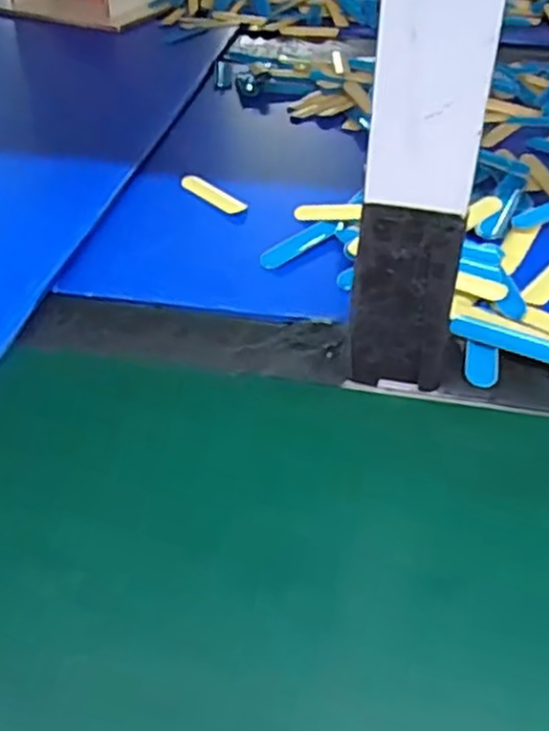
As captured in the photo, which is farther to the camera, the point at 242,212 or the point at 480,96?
the point at 242,212

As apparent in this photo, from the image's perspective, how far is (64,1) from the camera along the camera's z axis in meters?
0.88

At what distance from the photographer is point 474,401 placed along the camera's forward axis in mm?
339

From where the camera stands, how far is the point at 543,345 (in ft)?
1.19

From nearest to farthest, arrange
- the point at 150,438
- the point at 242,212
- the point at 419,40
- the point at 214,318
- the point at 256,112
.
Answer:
1. the point at 419,40
2. the point at 150,438
3. the point at 214,318
4. the point at 242,212
5. the point at 256,112

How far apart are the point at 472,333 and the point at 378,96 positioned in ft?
0.48

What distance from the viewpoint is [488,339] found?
36.3 centimetres

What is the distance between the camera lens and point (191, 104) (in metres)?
0.62

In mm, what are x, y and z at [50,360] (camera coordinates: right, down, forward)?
(-110, -3, 367)

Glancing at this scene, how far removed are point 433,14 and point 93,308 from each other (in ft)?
0.79

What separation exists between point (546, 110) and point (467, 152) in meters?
0.37

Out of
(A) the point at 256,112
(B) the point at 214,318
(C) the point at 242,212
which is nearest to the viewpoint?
(B) the point at 214,318

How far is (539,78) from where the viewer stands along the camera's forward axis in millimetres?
624

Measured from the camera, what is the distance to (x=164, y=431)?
33.9 centimetres

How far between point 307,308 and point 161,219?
129 mm

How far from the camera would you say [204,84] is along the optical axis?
2.133 ft

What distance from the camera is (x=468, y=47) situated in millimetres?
242

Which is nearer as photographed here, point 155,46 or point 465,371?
point 465,371

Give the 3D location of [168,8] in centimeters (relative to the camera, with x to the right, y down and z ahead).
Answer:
(-12.3, -41.5, 82.6)

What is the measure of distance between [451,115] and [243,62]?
0.47 m

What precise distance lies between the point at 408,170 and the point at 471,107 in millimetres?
33

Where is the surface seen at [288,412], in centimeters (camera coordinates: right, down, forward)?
(0.6, 2.1, 34.4)
